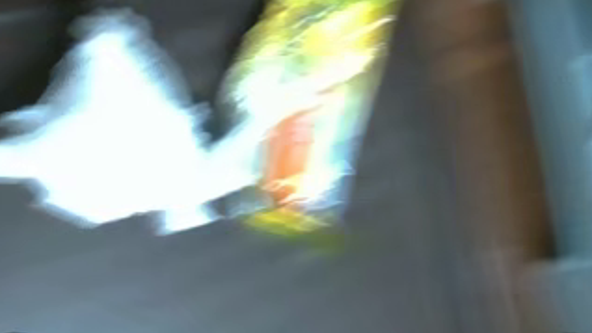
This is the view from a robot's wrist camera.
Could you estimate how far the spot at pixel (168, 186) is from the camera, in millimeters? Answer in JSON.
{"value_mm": 227}
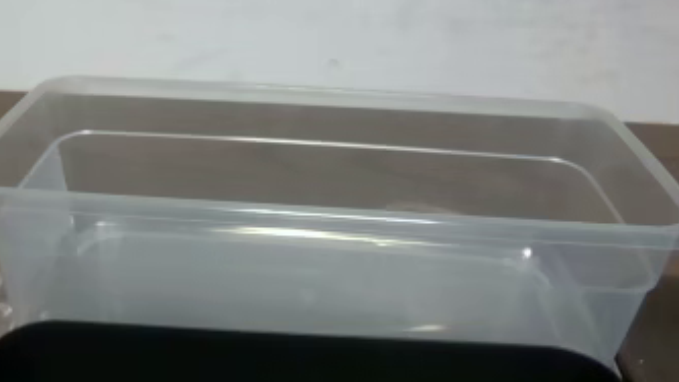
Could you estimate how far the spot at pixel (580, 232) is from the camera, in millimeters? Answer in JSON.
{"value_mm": 272}
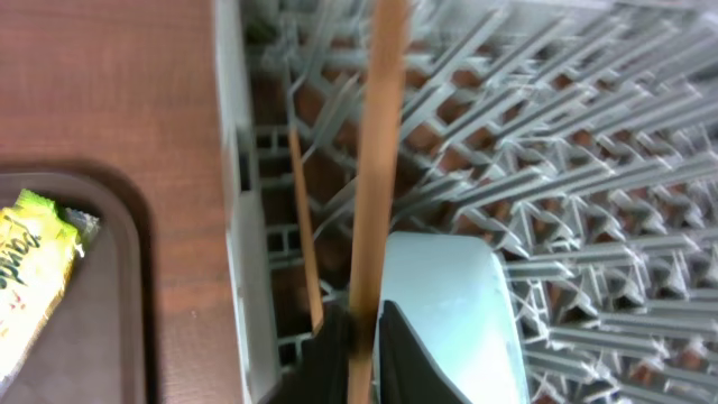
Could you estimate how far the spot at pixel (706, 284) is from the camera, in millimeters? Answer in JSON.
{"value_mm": 322}
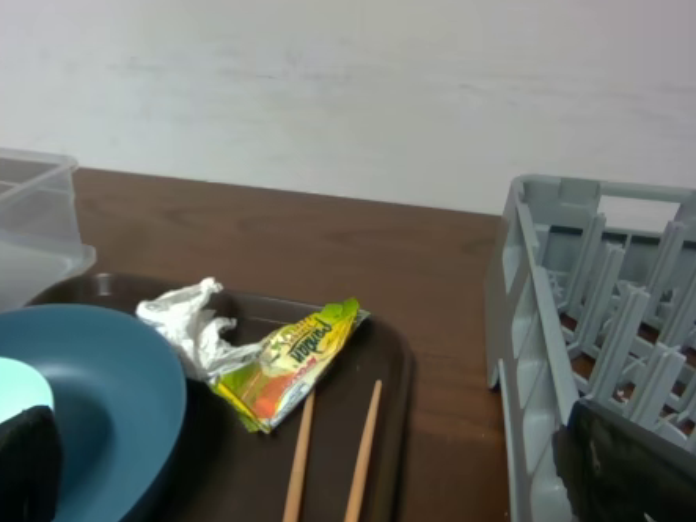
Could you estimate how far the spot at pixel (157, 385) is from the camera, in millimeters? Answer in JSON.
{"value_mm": 289}
